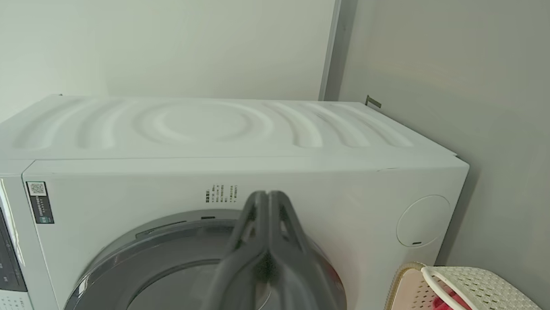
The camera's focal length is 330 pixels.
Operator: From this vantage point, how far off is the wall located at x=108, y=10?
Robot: Approximately 60.5 cm.
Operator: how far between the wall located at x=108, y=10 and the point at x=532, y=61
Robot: It comes to 65.2 cm.
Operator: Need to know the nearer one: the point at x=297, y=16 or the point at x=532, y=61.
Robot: That's the point at x=532, y=61.
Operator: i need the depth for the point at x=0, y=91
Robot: Approximately 60.9 cm.
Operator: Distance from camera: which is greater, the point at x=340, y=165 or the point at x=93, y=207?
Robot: The point at x=340, y=165 lies farther out.
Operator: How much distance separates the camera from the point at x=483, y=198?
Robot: The point at x=483, y=198 sits about 40.9 cm away.
